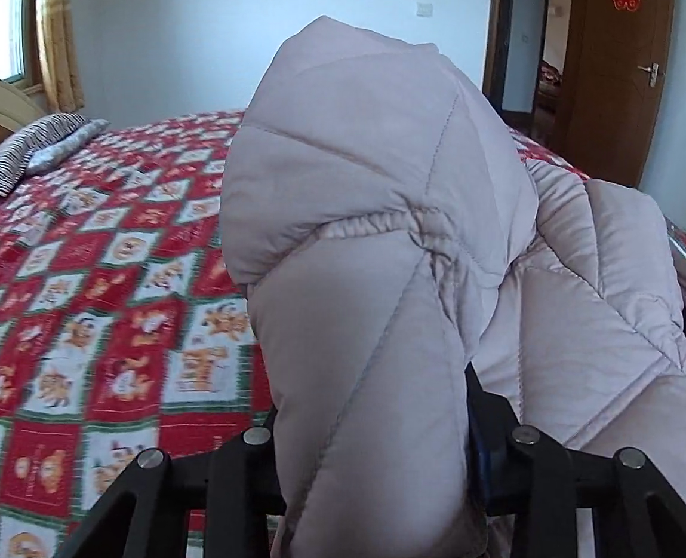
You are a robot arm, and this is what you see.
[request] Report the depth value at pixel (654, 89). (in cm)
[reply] 132.3
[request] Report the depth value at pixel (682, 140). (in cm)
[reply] 127.6
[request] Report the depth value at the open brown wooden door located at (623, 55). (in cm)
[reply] 146.1
